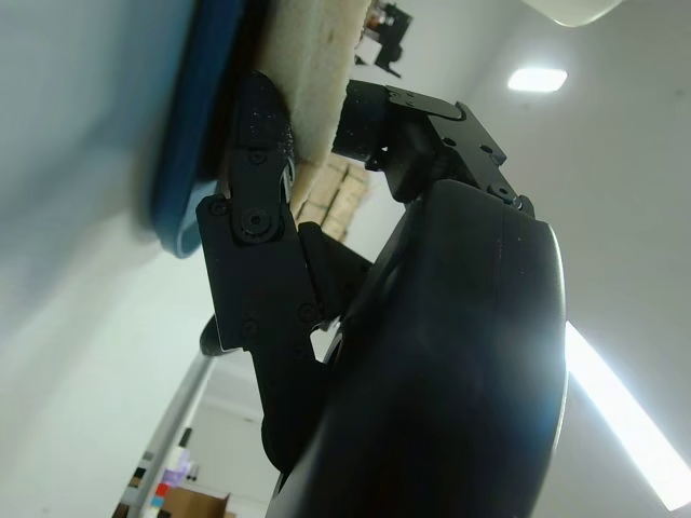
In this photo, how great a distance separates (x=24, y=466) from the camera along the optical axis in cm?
11.8

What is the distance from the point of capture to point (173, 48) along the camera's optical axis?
91mm

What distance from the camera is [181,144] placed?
0.348ft

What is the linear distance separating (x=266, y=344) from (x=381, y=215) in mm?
3864

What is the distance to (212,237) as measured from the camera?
7.7 centimetres

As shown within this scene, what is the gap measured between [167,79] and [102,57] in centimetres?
2.8

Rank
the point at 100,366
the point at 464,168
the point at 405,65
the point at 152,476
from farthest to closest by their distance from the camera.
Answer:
the point at 405,65, the point at 152,476, the point at 100,366, the point at 464,168

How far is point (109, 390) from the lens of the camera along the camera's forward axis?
0.580 feet

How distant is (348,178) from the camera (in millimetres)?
3667

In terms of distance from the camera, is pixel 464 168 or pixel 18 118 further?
pixel 464 168

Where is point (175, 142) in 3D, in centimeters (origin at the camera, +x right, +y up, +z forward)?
(-5.2, 3.6, 10.7)

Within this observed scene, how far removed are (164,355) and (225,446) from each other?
369.5 cm

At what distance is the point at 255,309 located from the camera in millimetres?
73

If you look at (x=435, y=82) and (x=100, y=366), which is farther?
(x=435, y=82)

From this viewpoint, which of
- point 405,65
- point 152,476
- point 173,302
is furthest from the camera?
point 405,65

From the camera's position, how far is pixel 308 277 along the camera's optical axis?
0.08 m

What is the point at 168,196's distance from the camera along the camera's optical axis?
0.12m

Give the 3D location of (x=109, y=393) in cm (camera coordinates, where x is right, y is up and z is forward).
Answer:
(-12.5, -7.8, 18.0)

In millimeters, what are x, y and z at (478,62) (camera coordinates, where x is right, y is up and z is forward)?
(1852, 2440, 4114)

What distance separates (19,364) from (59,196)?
0.174 ft

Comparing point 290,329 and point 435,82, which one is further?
point 435,82

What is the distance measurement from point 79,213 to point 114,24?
4.8cm

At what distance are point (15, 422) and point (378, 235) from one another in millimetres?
3872
